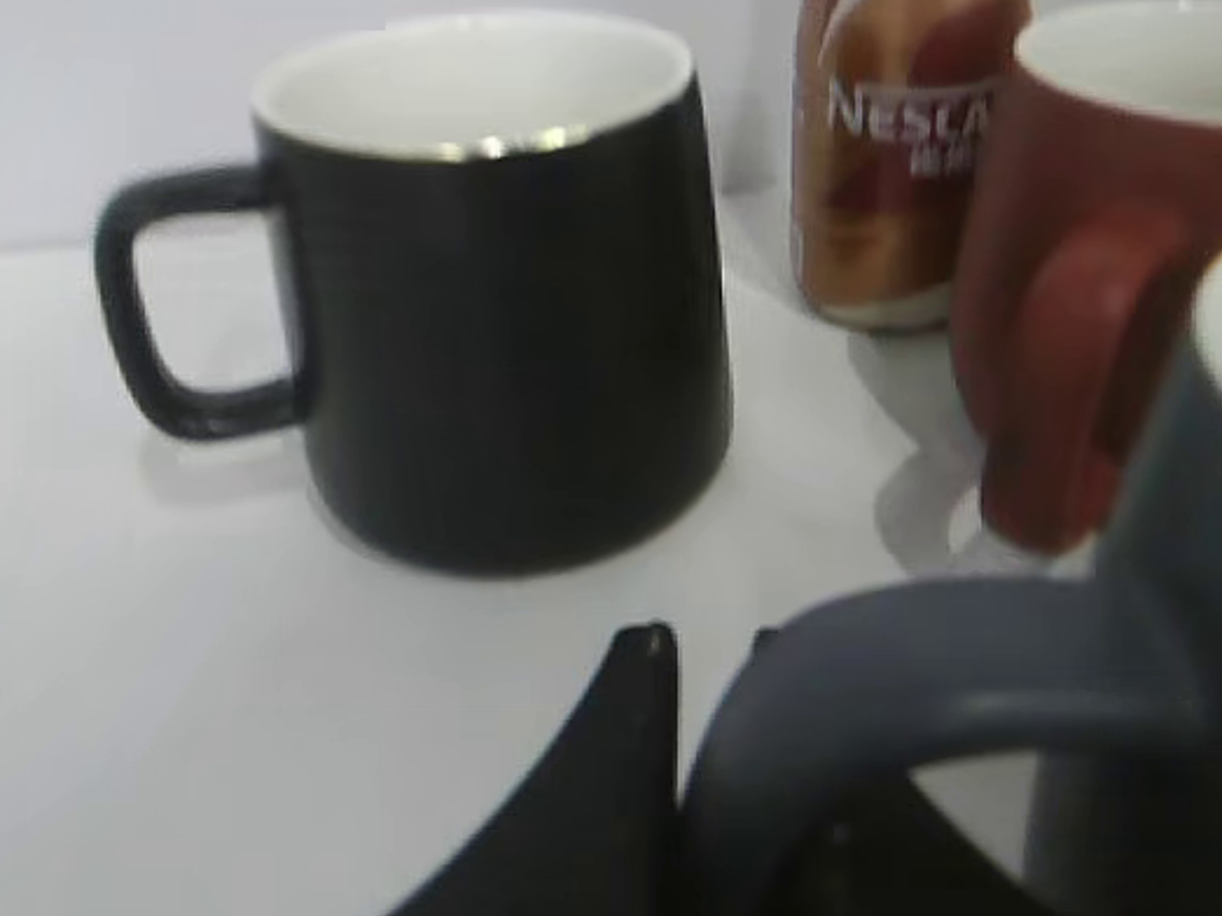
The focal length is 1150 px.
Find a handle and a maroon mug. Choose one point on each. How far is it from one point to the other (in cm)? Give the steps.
Handle: pixel (889, 681), depth ≈ 8.0 cm
Maroon mug: pixel (1160, 127), depth ≈ 18.8 cm
Gap in the image plane ≈ 9.0 cm
Depth gap = 18.8 − 8.0 = 10.8 cm
Total distance = √(gap in the image plane² + depth gap²) = √(9.0² + 10.8²) = 14.1 cm
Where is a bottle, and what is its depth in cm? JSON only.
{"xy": [914, 15], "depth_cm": 25.9}
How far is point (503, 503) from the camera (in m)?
0.212
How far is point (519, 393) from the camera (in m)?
0.202
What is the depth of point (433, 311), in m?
0.193
